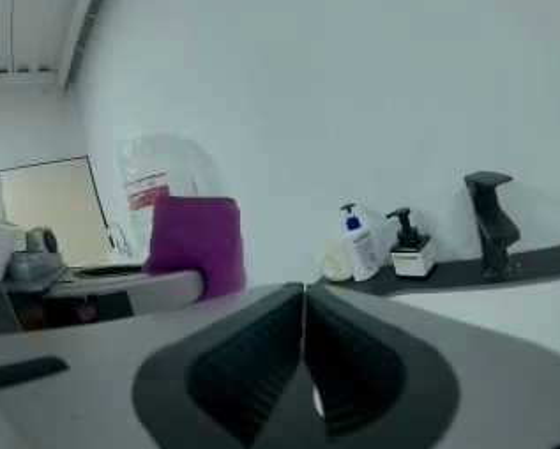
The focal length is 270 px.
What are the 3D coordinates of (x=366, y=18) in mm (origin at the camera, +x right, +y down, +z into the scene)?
(184, -429, 436)

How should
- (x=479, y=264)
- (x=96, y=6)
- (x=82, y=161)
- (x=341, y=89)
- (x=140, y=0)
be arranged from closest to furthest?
(x=479, y=264)
(x=341, y=89)
(x=140, y=0)
(x=96, y=6)
(x=82, y=161)

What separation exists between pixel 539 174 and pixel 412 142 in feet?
0.839

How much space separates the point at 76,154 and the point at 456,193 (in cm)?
305.6

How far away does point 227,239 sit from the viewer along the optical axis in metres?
0.204

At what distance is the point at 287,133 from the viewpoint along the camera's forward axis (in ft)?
2.236

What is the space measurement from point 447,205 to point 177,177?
2.852 feet

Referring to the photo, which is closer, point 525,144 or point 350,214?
point 525,144

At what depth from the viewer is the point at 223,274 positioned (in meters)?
0.206

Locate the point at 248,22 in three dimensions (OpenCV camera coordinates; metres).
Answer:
(-0.104, -0.577, 0.627)

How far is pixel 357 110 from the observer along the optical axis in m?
0.536

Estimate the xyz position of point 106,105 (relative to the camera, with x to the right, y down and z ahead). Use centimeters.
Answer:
(-123.1, -76.2, 156.7)

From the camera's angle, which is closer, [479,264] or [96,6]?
[479,264]

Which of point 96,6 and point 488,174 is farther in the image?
point 96,6

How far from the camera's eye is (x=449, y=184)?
0.474m

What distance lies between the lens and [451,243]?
51.5 centimetres

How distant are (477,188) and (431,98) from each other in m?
0.197

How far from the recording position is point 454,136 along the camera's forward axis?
43.1cm

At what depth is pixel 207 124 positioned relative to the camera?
2.917 feet

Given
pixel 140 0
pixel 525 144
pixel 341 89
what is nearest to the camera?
pixel 525 144

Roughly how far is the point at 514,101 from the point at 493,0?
0.192 m

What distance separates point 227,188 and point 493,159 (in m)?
0.787

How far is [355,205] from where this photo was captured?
0.603 m
